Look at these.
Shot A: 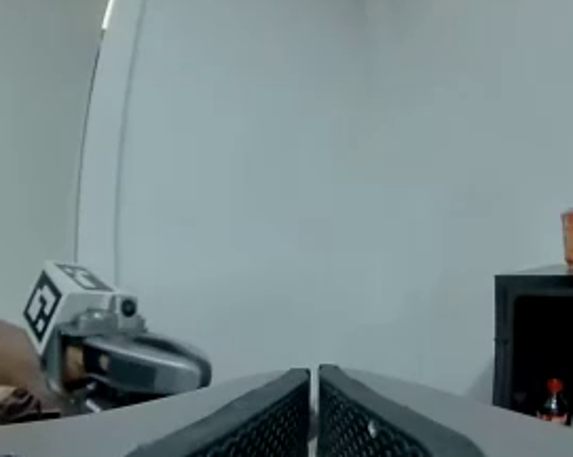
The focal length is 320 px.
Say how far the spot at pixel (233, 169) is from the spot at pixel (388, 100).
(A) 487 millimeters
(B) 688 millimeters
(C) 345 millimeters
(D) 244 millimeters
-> B
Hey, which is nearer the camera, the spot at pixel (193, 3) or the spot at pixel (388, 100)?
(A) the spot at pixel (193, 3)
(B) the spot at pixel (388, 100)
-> A
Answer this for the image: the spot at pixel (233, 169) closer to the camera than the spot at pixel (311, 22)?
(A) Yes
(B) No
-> A
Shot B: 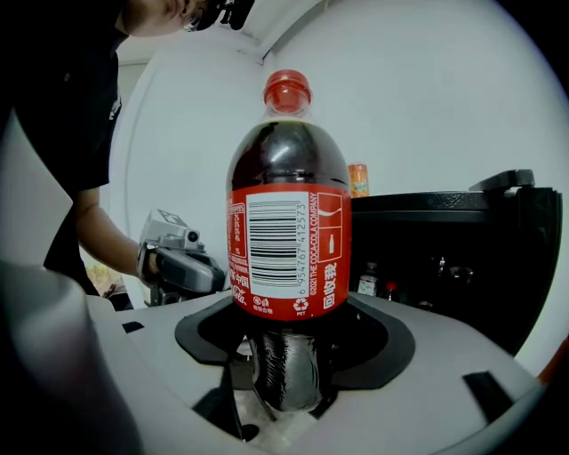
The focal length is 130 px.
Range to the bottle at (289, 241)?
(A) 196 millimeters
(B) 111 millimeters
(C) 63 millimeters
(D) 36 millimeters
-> C
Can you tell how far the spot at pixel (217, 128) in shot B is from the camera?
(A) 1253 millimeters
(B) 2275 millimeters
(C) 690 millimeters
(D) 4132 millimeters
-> C
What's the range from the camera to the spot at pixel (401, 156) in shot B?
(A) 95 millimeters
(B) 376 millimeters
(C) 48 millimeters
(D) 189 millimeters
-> B
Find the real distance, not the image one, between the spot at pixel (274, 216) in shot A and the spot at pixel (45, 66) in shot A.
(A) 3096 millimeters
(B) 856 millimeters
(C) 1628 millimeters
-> B
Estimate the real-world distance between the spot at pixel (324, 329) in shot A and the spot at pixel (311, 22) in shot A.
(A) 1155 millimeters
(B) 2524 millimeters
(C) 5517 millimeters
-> A
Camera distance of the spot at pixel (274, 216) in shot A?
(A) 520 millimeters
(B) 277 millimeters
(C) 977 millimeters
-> C
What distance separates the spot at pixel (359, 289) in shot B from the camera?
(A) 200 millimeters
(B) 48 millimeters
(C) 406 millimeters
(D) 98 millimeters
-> C
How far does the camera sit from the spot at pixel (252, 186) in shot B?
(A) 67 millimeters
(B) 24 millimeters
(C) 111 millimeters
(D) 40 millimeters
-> A
